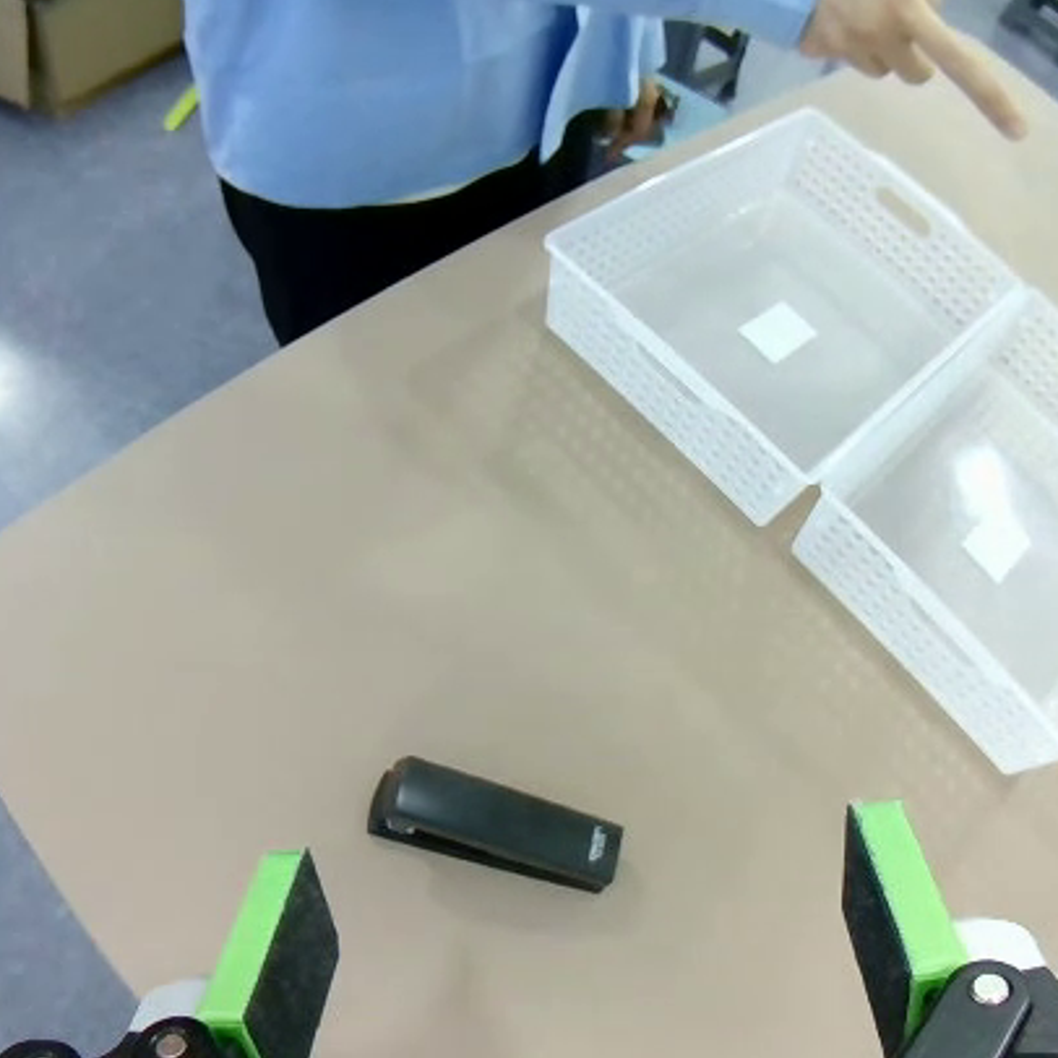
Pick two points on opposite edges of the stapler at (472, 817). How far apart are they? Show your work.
True size ≈ 11.5 cm
Edge pixels: (377, 792), (615, 857)
Apparent size = sqrt((615 - 377)^2 + (857 - 792)^2) = 247 px
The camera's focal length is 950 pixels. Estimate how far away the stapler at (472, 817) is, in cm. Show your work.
Depth = focal length * true size / apparent size = 950 * 11.5 / 247 = 44.2 cm
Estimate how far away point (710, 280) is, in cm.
63.7
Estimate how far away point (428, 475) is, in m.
0.540
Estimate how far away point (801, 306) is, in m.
0.641
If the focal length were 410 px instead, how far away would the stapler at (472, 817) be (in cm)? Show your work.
Depth = focal length * true size / apparent size = 410 * 11.5 / 247 = 19.1 cm
